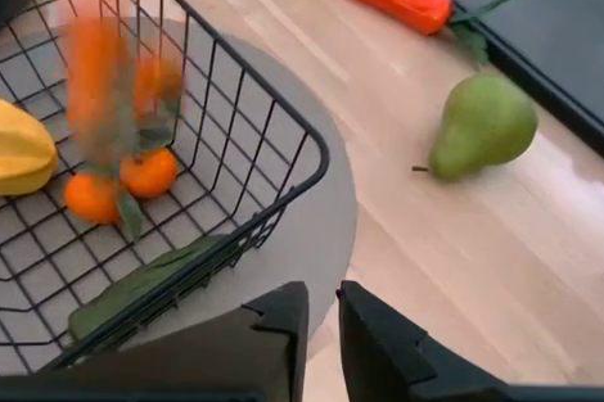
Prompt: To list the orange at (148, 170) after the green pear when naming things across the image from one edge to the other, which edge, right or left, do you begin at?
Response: Right.

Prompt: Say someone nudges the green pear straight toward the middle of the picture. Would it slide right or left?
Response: Left.

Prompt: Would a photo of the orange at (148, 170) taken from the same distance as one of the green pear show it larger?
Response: No.

